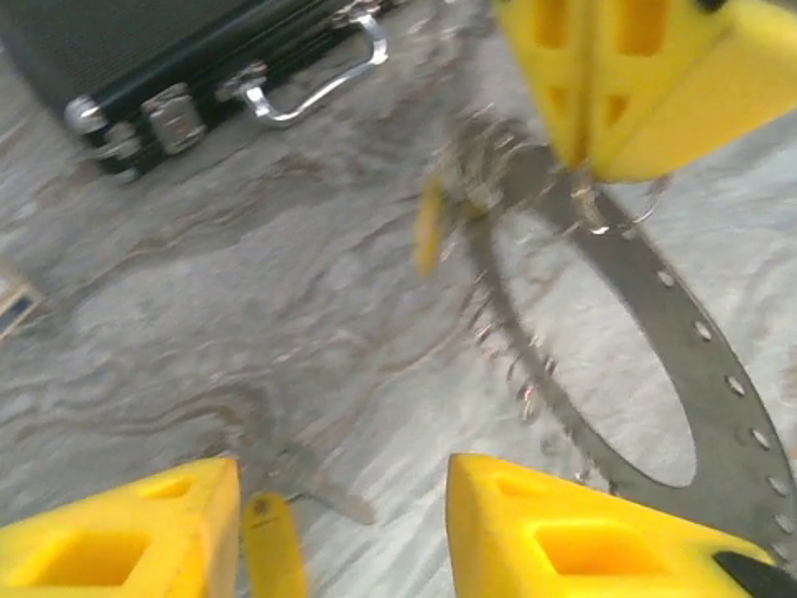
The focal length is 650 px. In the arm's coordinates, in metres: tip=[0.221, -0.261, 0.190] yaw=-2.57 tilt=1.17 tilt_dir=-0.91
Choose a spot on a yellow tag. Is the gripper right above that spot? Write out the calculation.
Yellow tag: at (277, 570)
Going straight down, the gripper lands: below the picture
Error right in the picture ≈ -0.060 m
Error up in the picture ≈ 0.035 m
Picture right, in the arm's axes = (cos(yaw), sin(yaw)) = (cos(-2.57), sin(-2.57)) = (-0.841, -0.541)
Picture up, in the arm's axes = (-sin(yaw), cos(yaw)) = (0.541, -0.841)
Move = error right * picture right + error up * picture up = -0.060 * (-0.841, -0.541) + 0.035 * (0.541, -0.841) = (0.069, 0.003) m
New position = tip + move = (0.221, -0.261) + (0.069, 0.003) = (0.290, -0.258) m
Distance to move = sqrt(0.069^2 + 0.003^2) = 0.069 m
Lined up (within 0.02 m)? 0.069 >= 0.02, so no
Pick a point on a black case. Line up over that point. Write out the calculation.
Black case: at (163, 30)
Going straight down, the gripper lands: below the picture
Error right in the picture ≈ -0.130 m
Error up in the picture ≈ 0.330 m
Picture right, in the arm's axes = (cos(yaw), sin(yaw)) = (cos(-2.57), sin(-2.57)) = (-0.841, -0.541)
Picture up, in the arm's axes = (-sin(yaw), cos(yaw)) = (0.541, -0.841)
Move = error right * picture right + error up * picture up = -0.130 * (-0.841, -0.541) + 0.330 * (0.541, -0.841) = (0.288, -0.207) m
New position = tip + move = (0.221, -0.261) + (0.288, -0.207) = (0.509, -0.468) m
Distance to move = sqrt(0.288^2 + (-0.207)^2) = 0.355 m
Lined up before the move (within 0.02 m)? 0.355 >= 0.02, so no
